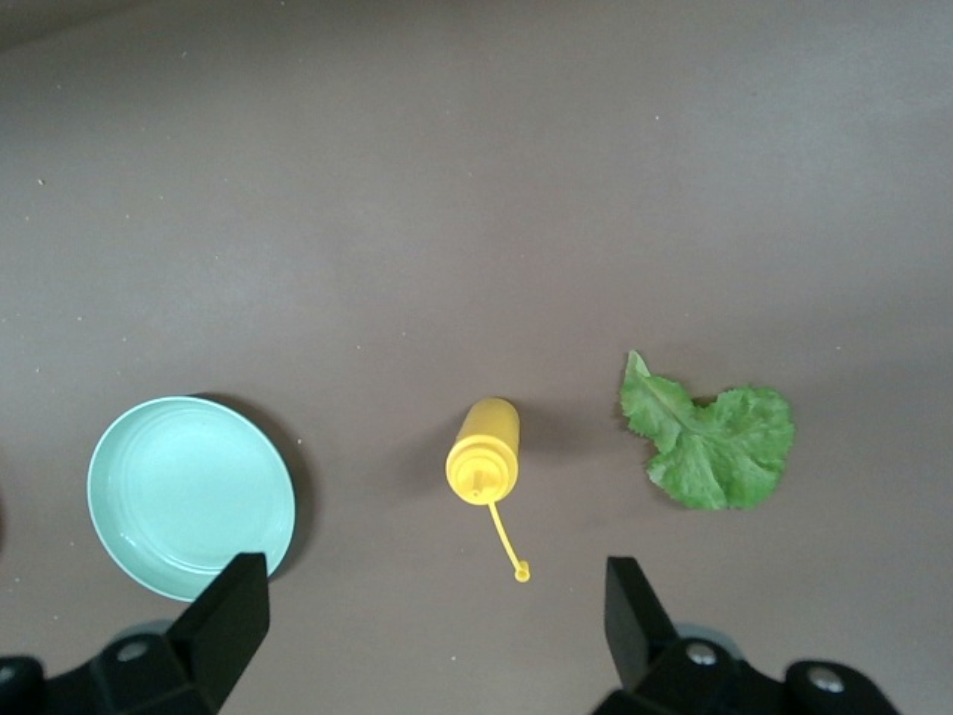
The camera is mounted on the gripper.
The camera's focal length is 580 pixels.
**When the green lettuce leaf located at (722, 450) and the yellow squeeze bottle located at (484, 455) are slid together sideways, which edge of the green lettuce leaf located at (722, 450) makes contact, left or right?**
left

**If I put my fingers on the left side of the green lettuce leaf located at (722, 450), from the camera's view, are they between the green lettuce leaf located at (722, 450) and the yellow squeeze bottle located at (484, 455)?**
yes

